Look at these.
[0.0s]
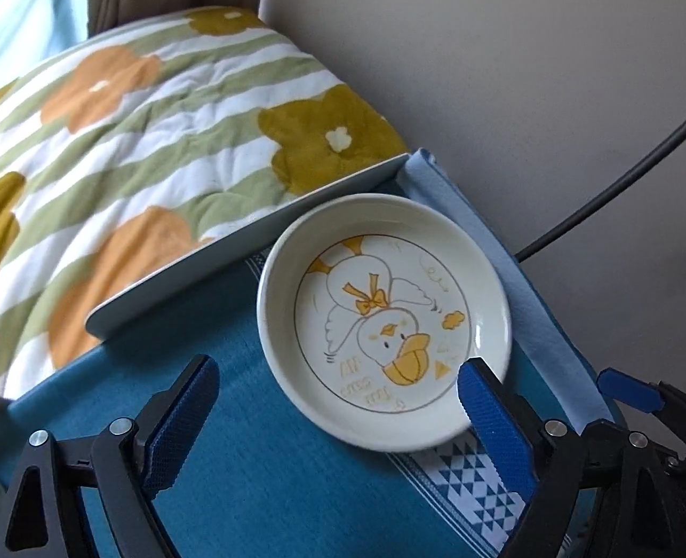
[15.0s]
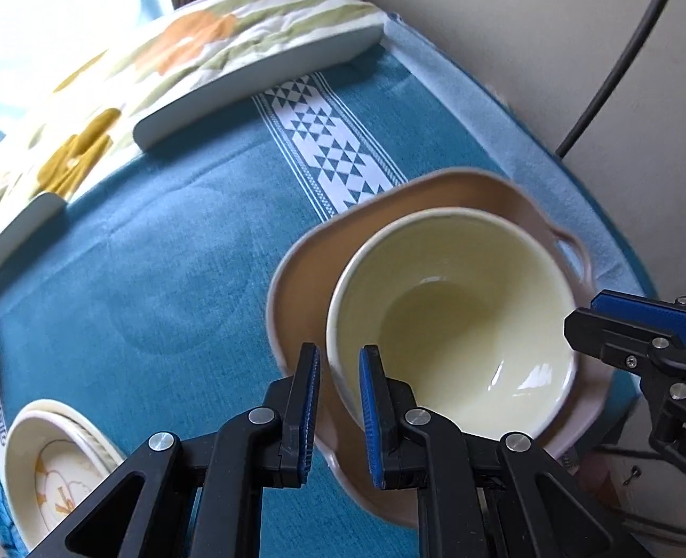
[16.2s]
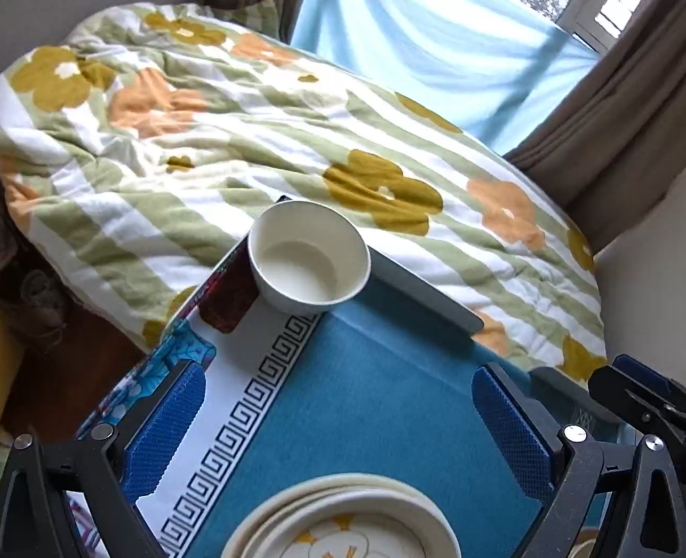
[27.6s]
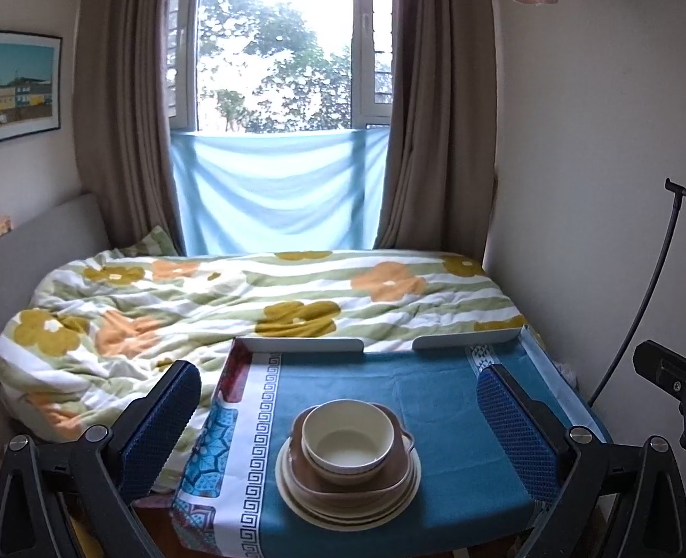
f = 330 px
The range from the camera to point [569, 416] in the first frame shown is 0.216 m.
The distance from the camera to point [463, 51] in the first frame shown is 0.475 m.
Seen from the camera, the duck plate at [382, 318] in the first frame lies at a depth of 0.222 m.
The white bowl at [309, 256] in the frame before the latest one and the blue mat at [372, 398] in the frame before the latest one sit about 0.156 m from each other.
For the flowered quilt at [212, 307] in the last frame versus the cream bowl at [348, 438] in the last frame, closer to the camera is the cream bowl.
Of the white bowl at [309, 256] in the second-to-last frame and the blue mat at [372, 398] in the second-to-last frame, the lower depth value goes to the blue mat.
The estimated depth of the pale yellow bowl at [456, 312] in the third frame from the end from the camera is 0.156 m.
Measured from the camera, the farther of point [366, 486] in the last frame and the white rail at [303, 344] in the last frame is the white rail at [303, 344] in the last frame.
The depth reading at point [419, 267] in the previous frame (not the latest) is 0.623 m.
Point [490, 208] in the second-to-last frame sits 0.848 m from the camera.
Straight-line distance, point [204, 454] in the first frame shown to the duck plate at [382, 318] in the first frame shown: 0.146 m.
